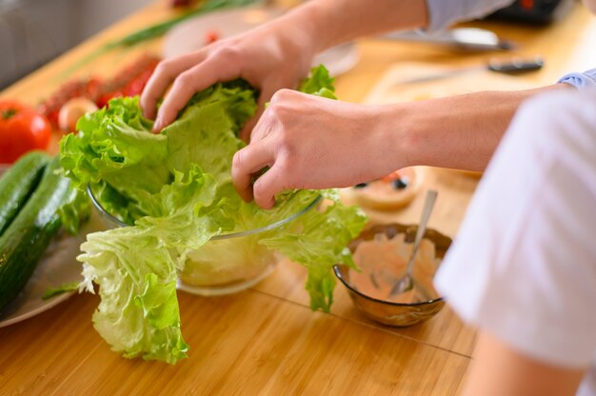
The bowl with dip @ (391, 267) measures 11 cm across.
Out of the white plate @ (241, 25) and the knife @ (491, 66), the one that is bigger in person is the white plate.
The Euclidean distance from the knife @ (491, 66) to the glass bowl @ (228, 247) measures 61 cm.
